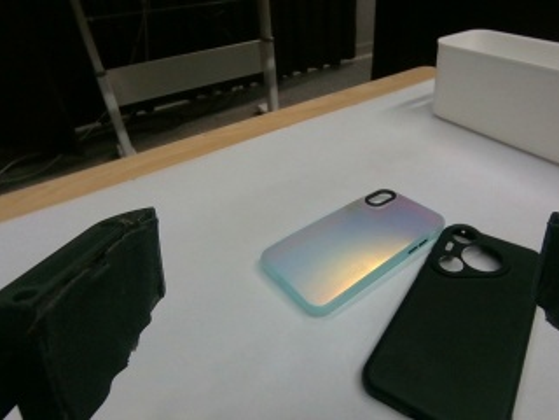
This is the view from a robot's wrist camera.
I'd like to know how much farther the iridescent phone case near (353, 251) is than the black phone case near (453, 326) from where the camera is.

6.1 centimetres, approximately.

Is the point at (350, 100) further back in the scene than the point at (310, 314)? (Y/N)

Y

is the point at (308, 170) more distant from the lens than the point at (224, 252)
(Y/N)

Y

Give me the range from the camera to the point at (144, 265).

It's about 8.3 centimetres away.

